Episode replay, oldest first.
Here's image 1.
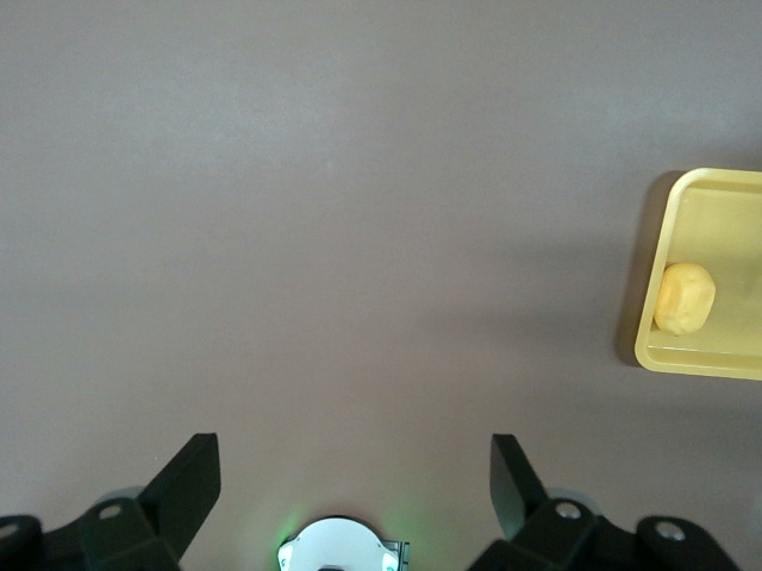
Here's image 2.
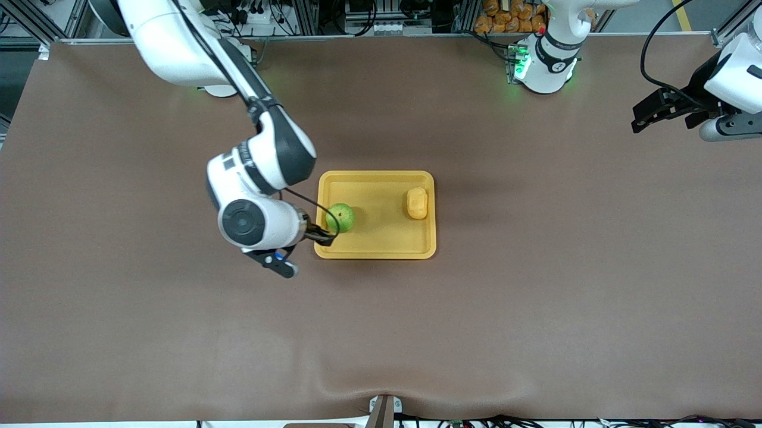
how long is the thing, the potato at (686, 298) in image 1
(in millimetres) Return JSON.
{"value_mm": 93}
